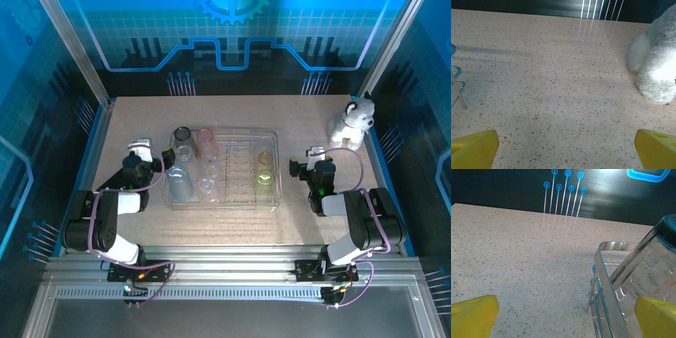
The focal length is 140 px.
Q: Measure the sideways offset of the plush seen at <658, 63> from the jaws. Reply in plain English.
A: The left-right offset of the plush seen at <658, 63> with respect to the end effector is 13cm right.
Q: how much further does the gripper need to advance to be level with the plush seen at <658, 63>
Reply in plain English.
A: In the pointing direction, the distance still to close between the jaws and the plush seen at <658, 63> is 12cm.
